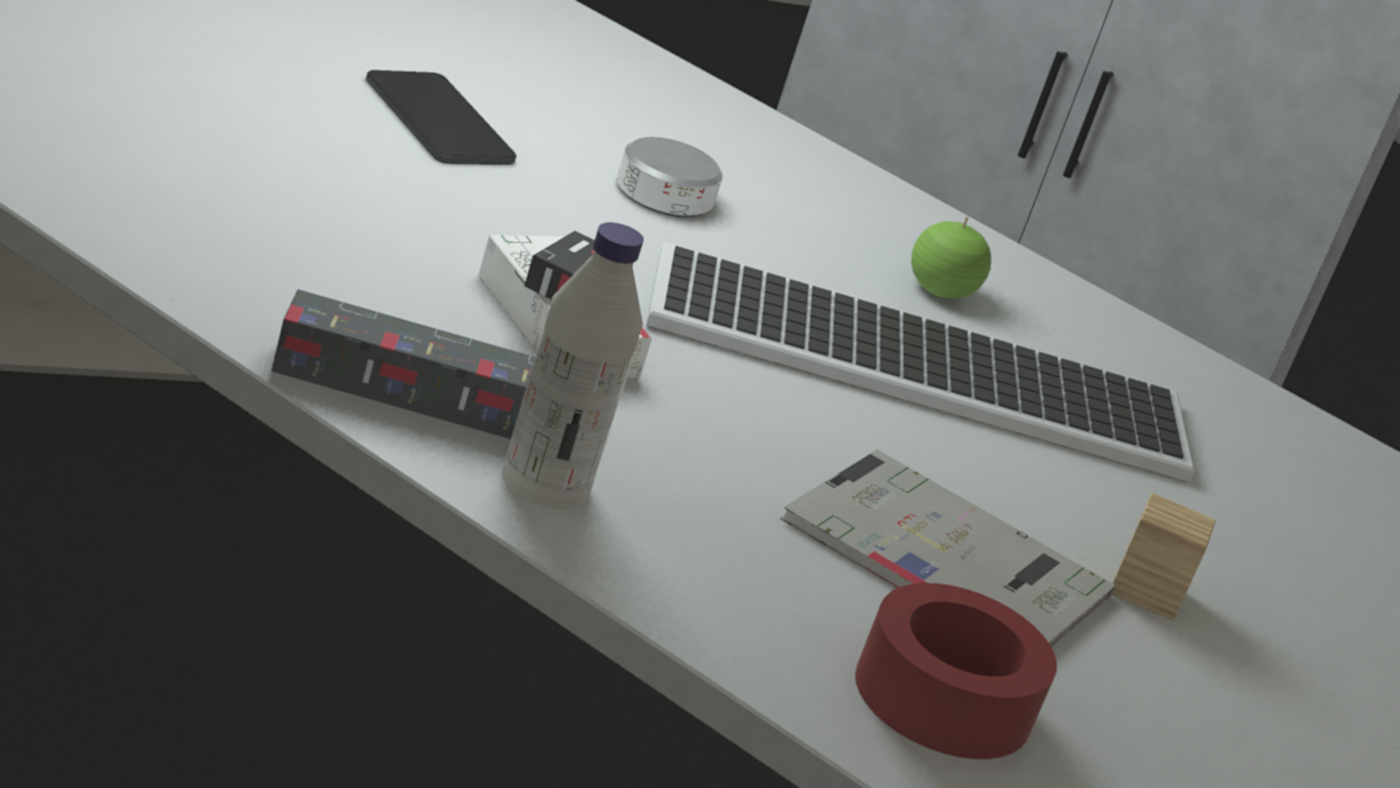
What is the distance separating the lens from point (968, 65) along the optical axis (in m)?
3.075

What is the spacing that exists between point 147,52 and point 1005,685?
959 mm

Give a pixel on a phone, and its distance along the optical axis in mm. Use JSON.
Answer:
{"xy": [441, 118], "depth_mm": 2108}

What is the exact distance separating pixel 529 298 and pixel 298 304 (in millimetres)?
200

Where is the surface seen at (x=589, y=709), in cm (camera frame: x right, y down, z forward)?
(-12.6, 35.9, 287.6)

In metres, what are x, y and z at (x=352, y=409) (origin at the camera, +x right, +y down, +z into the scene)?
(-0.231, 0.010, 1.680)

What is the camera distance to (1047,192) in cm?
309.2

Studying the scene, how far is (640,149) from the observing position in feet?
6.894

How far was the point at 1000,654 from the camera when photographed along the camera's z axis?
5.221ft

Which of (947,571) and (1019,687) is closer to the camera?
(1019,687)

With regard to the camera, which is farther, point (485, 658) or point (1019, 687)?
point (485, 658)

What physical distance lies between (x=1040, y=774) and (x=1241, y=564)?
0.377 metres

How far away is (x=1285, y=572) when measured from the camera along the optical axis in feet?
6.090

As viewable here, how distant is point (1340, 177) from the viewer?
2944 millimetres

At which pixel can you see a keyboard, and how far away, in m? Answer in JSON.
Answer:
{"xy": [919, 361], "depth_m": 1.947}

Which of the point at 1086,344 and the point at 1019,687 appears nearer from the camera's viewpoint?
the point at 1019,687

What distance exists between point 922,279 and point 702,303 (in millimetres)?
242

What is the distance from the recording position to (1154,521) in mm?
1729

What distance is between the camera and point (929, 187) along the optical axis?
10.338 feet
